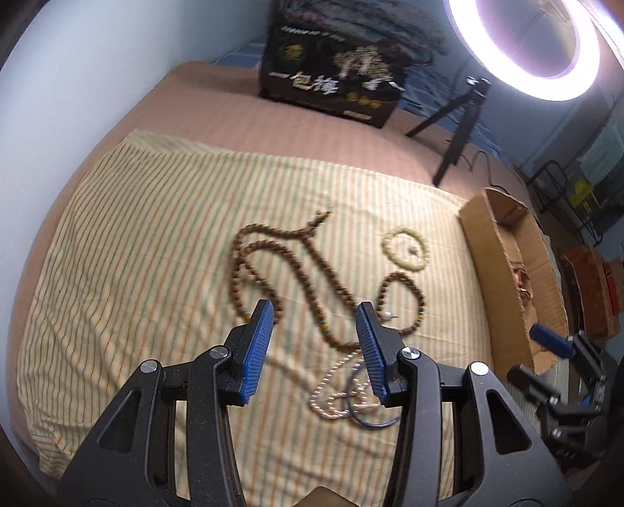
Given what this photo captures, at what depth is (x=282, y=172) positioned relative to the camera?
268mm

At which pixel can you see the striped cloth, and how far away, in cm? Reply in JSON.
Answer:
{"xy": [137, 250], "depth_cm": 18.4}

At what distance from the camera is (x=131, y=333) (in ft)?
0.492

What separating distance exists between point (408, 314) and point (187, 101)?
0.441 meters

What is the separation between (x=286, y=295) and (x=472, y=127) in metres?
0.366

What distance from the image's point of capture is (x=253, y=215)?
0.232m

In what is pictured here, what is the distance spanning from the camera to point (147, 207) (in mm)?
203

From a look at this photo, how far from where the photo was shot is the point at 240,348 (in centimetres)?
7.9

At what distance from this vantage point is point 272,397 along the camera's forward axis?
0.160m

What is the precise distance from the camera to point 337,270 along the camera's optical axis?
0.225m

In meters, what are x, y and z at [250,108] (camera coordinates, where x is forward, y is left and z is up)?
(0.327, 0.098, 0.218)

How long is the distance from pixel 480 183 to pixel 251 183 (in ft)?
1.463

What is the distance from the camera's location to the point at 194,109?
299 mm

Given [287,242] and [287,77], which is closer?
[287,242]

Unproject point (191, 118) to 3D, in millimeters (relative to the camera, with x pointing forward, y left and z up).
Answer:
(287, 180, 190)

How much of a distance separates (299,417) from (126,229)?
9.25 inches

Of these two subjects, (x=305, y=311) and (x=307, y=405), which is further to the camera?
(x=305, y=311)

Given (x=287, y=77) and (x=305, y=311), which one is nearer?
(x=305, y=311)
